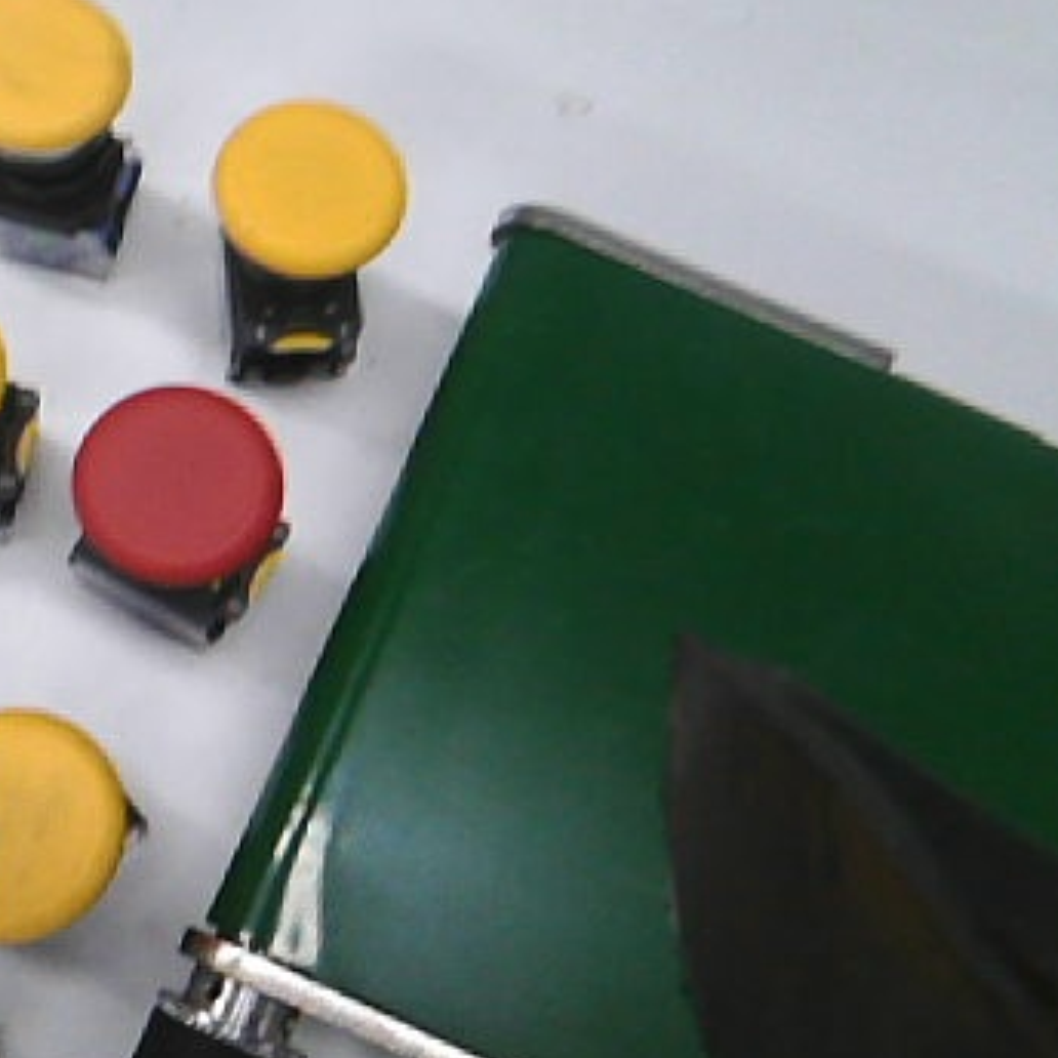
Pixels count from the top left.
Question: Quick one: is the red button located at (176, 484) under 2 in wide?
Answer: Yes.

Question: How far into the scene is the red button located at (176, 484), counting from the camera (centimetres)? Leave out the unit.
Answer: 27.0

